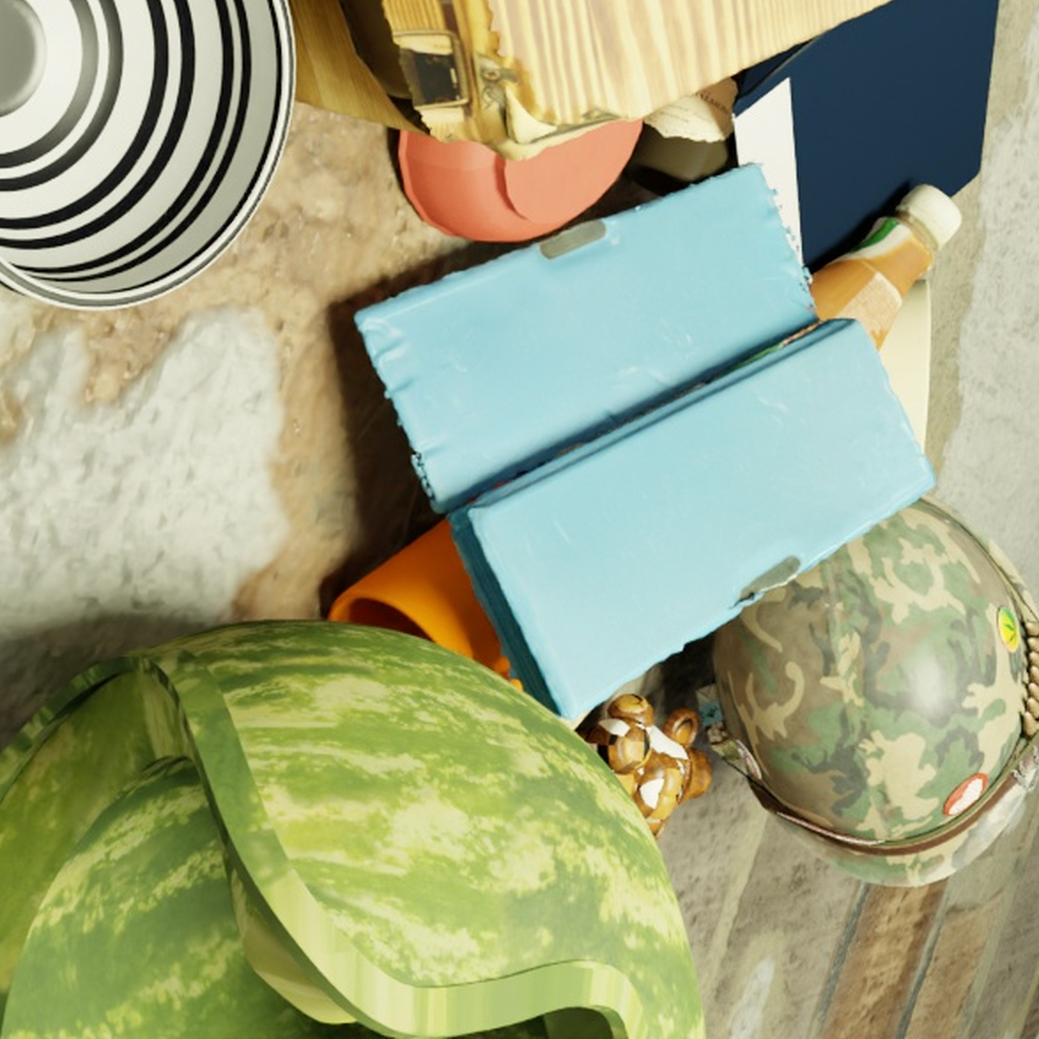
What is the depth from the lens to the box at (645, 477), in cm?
66.8
